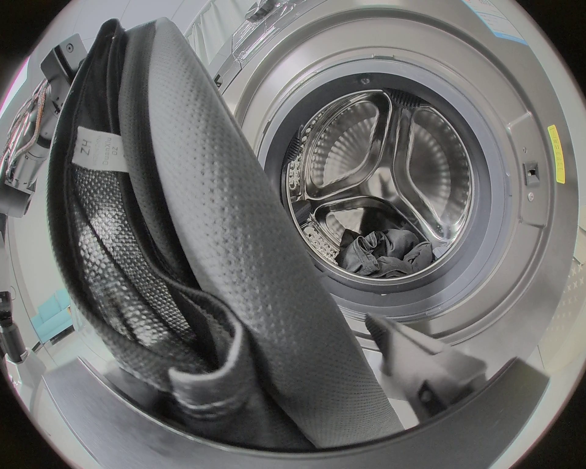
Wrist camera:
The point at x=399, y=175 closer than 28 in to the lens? yes
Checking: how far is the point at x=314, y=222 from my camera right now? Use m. Roughly 0.534 m.
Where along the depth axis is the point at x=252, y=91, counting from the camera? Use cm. About 18.0 cm from the camera.
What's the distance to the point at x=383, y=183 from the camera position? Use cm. The camera is 36.4 cm from the point at x=383, y=183.
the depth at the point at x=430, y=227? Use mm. About 330 mm.
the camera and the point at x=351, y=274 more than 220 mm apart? yes
